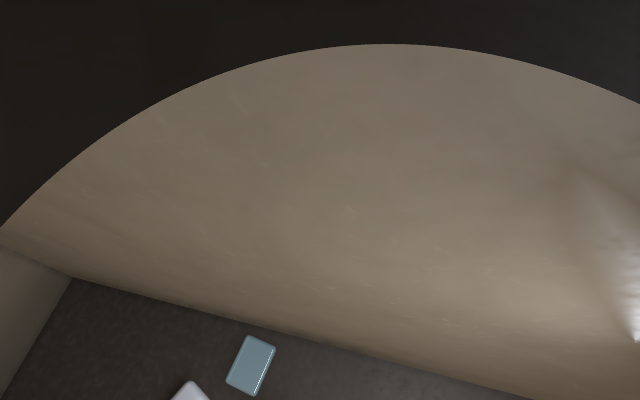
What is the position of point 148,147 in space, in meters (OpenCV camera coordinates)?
(-0.283, -0.087, 0.591)

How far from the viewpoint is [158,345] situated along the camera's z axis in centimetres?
237.2

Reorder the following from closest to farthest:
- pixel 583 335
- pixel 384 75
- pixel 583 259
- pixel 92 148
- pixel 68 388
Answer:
pixel 384 75 → pixel 583 259 → pixel 92 148 → pixel 583 335 → pixel 68 388

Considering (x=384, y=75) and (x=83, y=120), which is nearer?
(x=83, y=120)

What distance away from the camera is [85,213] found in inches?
41.20

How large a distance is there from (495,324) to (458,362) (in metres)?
0.774

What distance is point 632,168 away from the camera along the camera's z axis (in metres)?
0.363

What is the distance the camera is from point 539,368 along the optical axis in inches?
50.37

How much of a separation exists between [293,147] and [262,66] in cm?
13.3

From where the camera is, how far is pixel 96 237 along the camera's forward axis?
4.230 feet

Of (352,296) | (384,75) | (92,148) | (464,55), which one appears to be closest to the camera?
(464,55)

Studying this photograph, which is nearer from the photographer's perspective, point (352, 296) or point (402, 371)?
point (352, 296)

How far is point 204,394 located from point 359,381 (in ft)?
3.021

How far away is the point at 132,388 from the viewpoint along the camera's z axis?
2.257 m

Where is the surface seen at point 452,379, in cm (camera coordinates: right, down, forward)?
(77.6, 105.1, 210.0)

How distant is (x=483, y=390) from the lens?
2056 mm

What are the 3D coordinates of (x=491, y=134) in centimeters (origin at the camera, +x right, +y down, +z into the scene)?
(17.8, -6.8, 37.2)

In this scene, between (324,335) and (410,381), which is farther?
(410,381)

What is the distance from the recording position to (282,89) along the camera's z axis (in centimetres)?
39.4

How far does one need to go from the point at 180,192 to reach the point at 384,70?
0.527 metres

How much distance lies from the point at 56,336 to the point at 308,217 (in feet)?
8.875

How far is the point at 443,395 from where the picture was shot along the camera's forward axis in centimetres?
206.5

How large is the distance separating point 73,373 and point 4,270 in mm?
785
